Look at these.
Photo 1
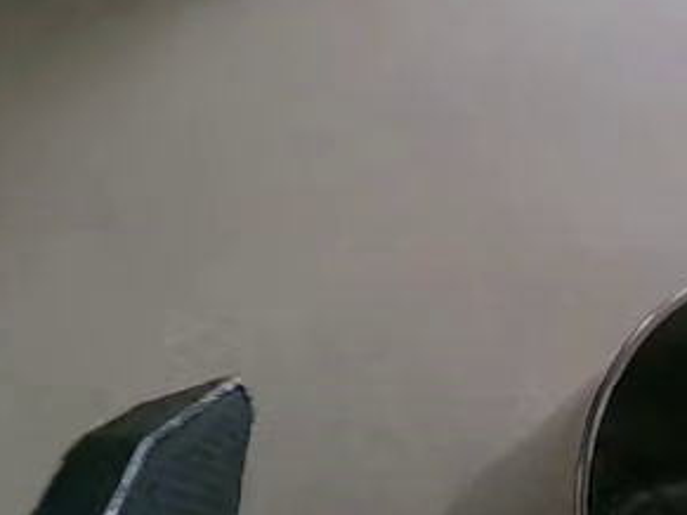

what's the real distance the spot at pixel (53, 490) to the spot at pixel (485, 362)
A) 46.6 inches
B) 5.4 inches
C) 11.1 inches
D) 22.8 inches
B
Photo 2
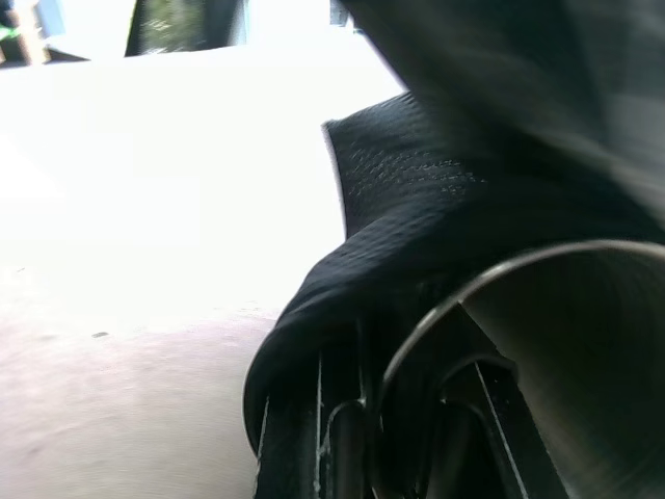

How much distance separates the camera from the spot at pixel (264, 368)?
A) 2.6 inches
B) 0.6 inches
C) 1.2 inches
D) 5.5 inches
A
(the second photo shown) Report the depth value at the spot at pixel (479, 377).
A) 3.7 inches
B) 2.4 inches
B
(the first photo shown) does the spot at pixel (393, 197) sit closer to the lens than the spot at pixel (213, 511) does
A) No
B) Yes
A
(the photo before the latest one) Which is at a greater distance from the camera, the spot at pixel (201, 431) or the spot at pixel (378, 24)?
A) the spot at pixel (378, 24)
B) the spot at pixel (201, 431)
A
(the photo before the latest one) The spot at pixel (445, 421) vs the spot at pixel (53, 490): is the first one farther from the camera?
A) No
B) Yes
B
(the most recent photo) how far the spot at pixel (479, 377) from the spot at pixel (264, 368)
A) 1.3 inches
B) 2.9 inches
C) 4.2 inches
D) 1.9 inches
A
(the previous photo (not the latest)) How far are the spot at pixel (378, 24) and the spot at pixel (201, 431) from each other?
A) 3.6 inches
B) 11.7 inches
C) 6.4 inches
C
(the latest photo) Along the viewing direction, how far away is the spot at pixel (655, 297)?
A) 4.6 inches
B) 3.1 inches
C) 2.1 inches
B
